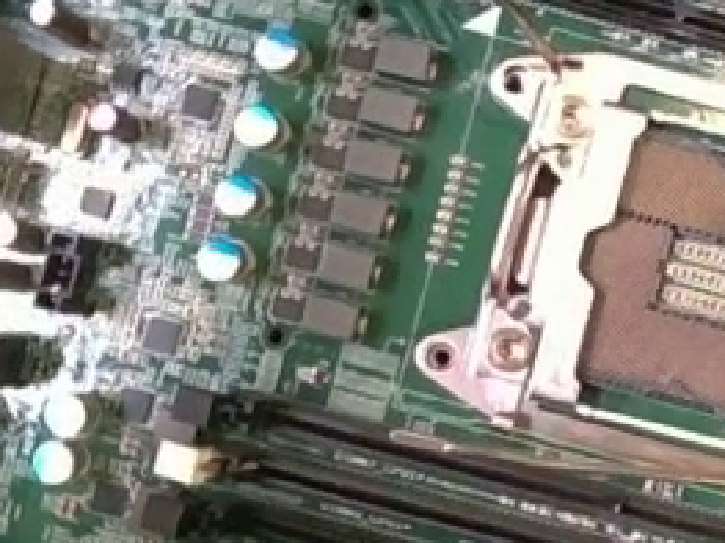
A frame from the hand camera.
the open CPU socket at [701, 279] depth estimate (cm): 21
pixel [266, 62] camera distance (cm): 22
pixel [439, 177] z distance from camera (cm): 22
pixel [464, 166] distance from lens (cm): 22
